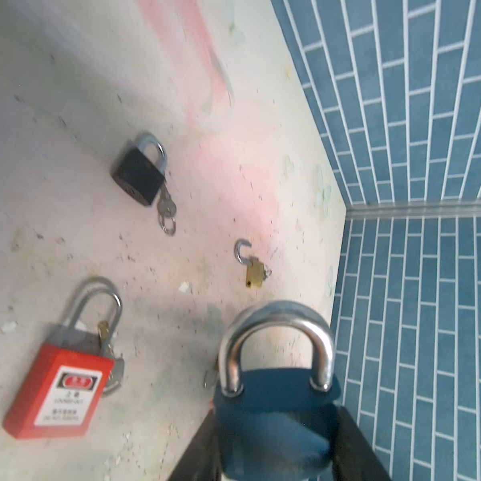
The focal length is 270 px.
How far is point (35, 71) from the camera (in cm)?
16.0
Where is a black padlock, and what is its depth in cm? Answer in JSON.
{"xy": [137, 174], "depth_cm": 20.7}
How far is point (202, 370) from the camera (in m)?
0.30
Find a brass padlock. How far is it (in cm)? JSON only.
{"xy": [257, 273], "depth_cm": 37.2}
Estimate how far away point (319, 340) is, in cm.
7.2
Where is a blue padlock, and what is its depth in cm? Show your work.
Pixel: (275, 408)
Edge pixels: (215, 390), (340, 390)
Span in the image = 340 − 215 = 125 px
True span ≈ 3.7 cm
Depth = focal length × true span ÷ span in the image = 270 × 3.7 ÷ 125 = 8.0 cm
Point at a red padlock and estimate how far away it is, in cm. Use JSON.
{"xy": [59, 393], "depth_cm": 15.9}
